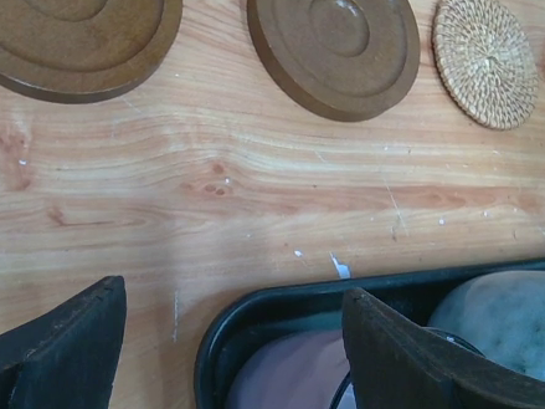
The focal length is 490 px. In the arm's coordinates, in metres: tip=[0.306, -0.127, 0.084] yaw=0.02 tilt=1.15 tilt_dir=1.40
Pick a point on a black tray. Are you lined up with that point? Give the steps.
Black tray: at (270, 313)
Spot straight below the gripper: (168, 310)
Offset right in the image ≈ 0.047 m
Offset up in the image ≈ 0.000 m
Image right, in the arm's axes = (cos(yaw), sin(yaw)) = (cos(0.02), sin(0.02)) = (1.000, 0.020)
Image up, in the arm's axes = (-sin(yaw), cos(yaw)) = (-0.020, 1.000)
Move = offset right · image right + offset up · image up = 0.047 · (1.000, 0.020) + 0.000 · (-0.020, 1.000) = (0.047, 0.001) m
New position = tip + move = (0.306, -0.127) + (0.047, 0.001) = (0.353, -0.126) m
Distance to move = √(0.047² + 0.001²) = 0.047 m
Lined up (within 0.02 m)? 0.047 ≥ 0.02, so no
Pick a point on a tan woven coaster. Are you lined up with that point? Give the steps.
Tan woven coaster: at (482, 49)
Spot straight below the gripper: (168, 310)
Offset right in the image ≈ 0.202 m
Offset up in the image ≈ 0.182 m
Image right, in the arm's axes = (cos(yaw), sin(yaw)) = (cos(0.02), sin(0.02)) = (1.000, 0.020)
Image up, in the arm's axes = (-sin(yaw), cos(yaw)) = (-0.020, 1.000)
Move = offset right · image right + offset up · image up = 0.202 · (1.000, 0.020) + 0.182 · (-0.020, 1.000) = (0.198, 0.186) m
New position = tip + move = (0.306, -0.127) + (0.198, 0.186) = (0.504, 0.059) m
Distance to move = √(0.198² + 0.186²) = 0.272 m
Lined up (within 0.02 m)? 0.272 ≥ 0.02, so no
